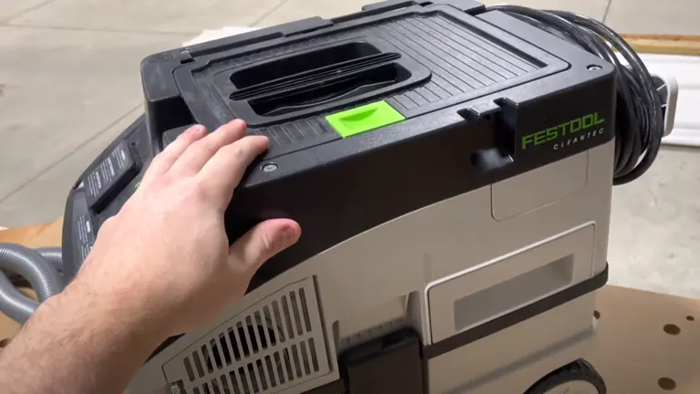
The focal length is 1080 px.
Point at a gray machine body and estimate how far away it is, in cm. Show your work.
Pixel: (421, 294)
Edge pixels: (129, 388), (607, 235)
Span in pixels = sqrt((607 - 129)^2 + (388 - 235)^2) = 502 px
Actual span ≈ 40.9 cm
Depth = focal length * actual span / span in pixels = 1080 * 40.9 / 502 = 88.0 cm
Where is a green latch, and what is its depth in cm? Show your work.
Pixel: (364, 119)
Edge pixels: (331, 125), (398, 112)
Span in pixels = sqrt((398 - 331)^2 + (125 - 112)^2) = 68 px
Actual span ≈ 5.4 cm
Depth = focal length * actual span / span in pixels = 1080 * 5.4 / 68 = 85.8 cm
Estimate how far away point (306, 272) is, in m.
0.817
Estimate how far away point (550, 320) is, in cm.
96.0
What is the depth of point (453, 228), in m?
0.856
